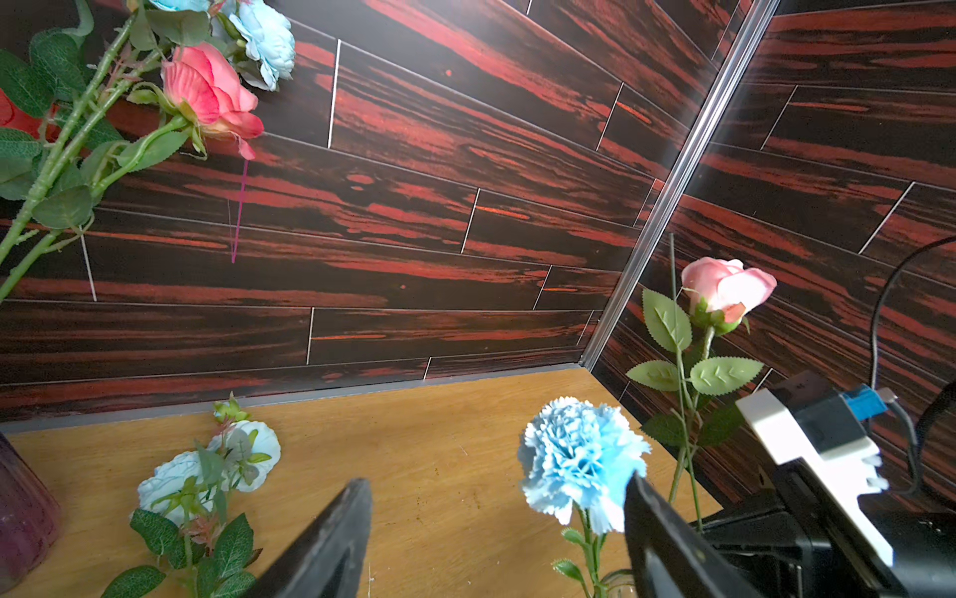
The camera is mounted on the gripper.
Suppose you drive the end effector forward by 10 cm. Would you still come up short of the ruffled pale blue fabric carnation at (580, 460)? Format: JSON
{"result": false}
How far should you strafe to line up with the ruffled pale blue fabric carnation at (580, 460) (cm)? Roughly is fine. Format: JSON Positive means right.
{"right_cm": 4}
